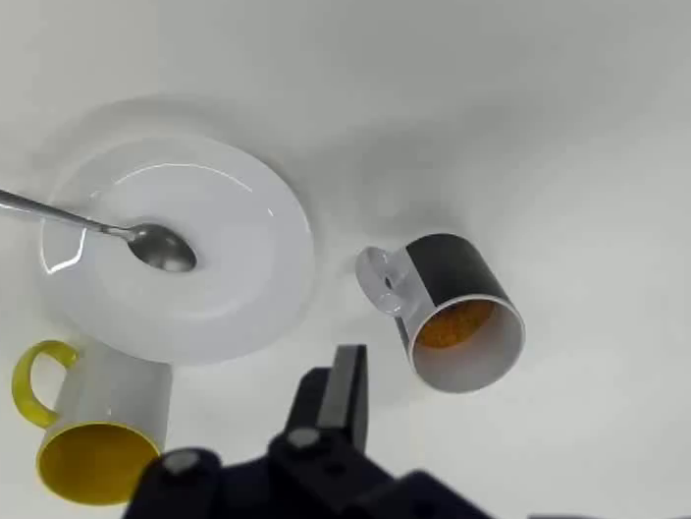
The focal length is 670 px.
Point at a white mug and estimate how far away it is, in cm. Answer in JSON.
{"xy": [115, 391], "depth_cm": 48.3}
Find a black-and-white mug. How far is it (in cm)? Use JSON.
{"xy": [449, 268], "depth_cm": 49.6}
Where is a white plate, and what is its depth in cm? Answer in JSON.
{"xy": [229, 312], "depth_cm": 53.7}
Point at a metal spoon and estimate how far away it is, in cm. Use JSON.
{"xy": [159, 247], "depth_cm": 48.8}
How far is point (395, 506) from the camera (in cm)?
9.1
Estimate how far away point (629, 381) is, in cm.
69.4
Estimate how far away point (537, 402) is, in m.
0.68
